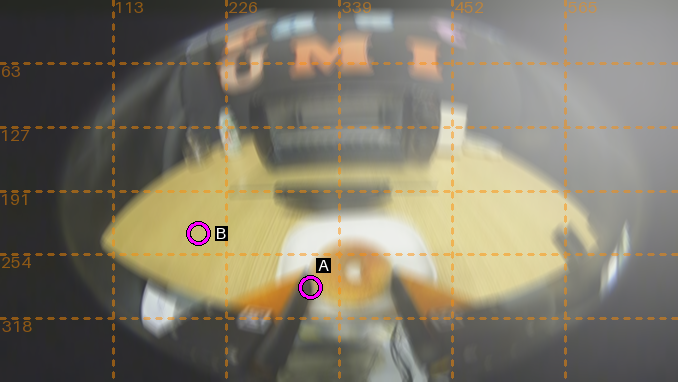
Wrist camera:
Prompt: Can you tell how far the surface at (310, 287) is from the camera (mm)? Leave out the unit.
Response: 132

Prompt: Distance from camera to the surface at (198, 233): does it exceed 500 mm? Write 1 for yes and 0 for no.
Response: 0

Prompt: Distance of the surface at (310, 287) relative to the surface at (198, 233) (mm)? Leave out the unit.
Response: 207

